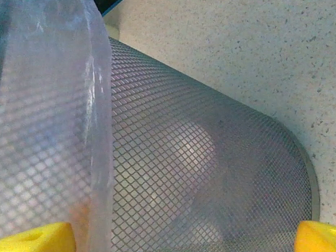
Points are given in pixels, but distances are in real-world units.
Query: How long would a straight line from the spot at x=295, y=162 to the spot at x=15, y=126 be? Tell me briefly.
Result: Best guess: 232 mm.
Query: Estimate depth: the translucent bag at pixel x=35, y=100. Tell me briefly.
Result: Close to 112 mm.
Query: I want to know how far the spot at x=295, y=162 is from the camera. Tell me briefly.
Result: Depth: 255 mm.
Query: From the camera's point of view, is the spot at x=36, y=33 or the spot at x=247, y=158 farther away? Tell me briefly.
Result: The spot at x=247, y=158 lies farther out.
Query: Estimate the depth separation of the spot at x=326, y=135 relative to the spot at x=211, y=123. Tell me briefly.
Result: Around 69 mm deeper.
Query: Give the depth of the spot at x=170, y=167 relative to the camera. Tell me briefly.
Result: Looks like 159 mm.
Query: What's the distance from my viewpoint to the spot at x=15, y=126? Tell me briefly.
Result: Looks like 106 mm.
